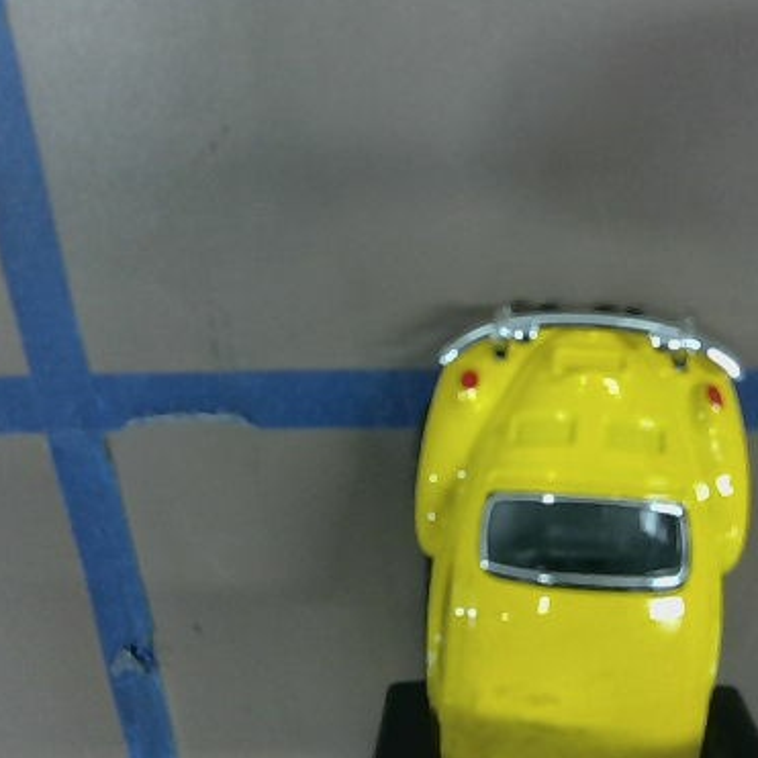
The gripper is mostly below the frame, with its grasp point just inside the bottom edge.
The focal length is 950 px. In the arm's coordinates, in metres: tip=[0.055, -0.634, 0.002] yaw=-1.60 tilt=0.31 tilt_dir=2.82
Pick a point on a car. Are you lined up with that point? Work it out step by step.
Car: pixel (583, 603)
Where the gripper would land: (558, 740)
Offset right in the image: about 0.002 m
Offset up in the image: about 0.040 m
Image right, in the arm's axes = (cos(yaw), sin(yaw)) = (cos(-1.60), sin(-1.60)) = (-0.029, -1.000)
Image up, in the arm's axes = (-sin(yaw), cos(yaw)) = (1.000, -0.029)
Move = offset right * image right + offset up * image up = 0.002 * (-0.029, -1.000) + 0.040 * (1.000, -0.029) = (0.040, -0.003) m
Target = tip + move = (0.055, -0.634) + (0.040, -0.003) = (0.095, -0.637) m
Length of the move = sqrt(0.040^2 + (-0.003)^2) = 0.040 m
Lined up (within 0.02 m)? 0.040 >= 0.02, so no
